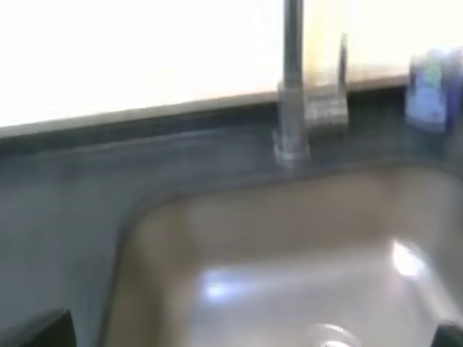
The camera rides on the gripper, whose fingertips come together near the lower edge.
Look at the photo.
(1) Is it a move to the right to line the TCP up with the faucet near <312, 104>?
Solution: Yes.
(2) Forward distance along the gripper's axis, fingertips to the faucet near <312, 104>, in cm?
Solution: 41.4
